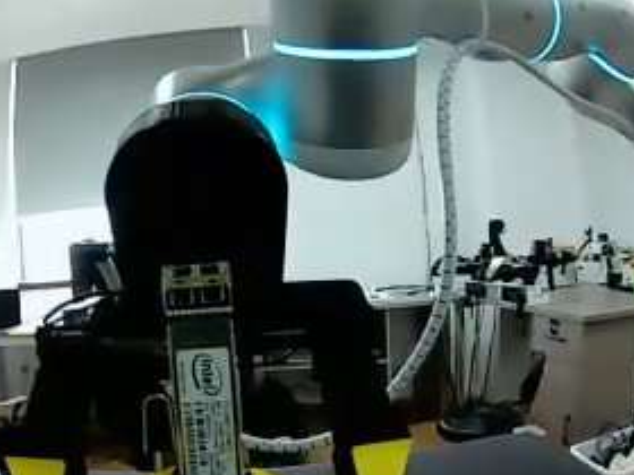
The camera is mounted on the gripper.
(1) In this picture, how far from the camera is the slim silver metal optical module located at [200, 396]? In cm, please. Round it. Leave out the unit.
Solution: 11
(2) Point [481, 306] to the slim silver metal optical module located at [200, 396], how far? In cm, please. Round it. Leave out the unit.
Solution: 243
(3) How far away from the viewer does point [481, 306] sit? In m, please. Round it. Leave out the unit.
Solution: 2.35
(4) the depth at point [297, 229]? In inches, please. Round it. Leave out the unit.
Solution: 114
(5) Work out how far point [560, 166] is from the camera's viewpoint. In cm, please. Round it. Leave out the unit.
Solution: 312
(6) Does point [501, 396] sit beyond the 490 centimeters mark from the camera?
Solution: No
